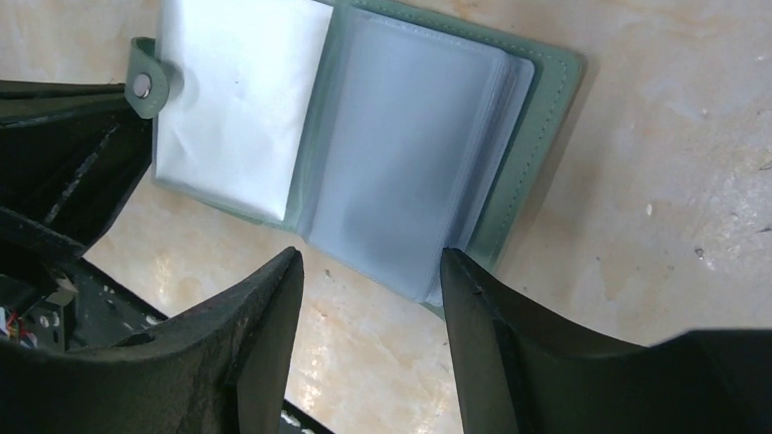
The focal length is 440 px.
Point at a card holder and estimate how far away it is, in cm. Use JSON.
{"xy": [430, 104], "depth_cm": 14.5}
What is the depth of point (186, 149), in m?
0.178
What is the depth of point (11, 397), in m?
0.036
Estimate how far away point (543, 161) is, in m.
0.143
